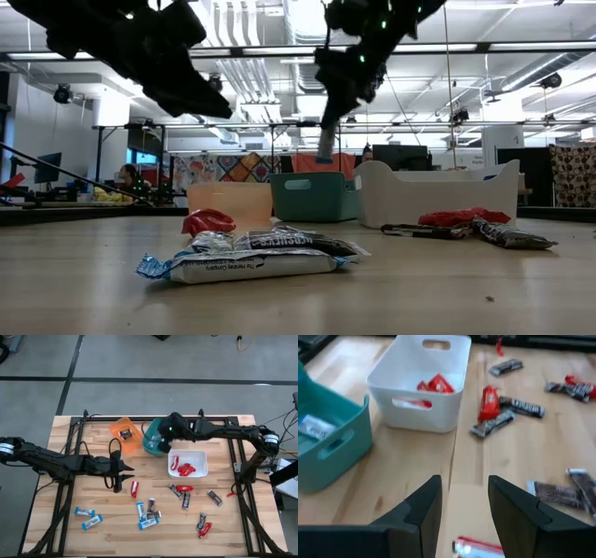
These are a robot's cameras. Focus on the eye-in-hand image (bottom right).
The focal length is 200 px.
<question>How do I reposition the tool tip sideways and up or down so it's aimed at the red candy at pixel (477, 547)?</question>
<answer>21 millimetres right, 116 millimetres down.</answer>
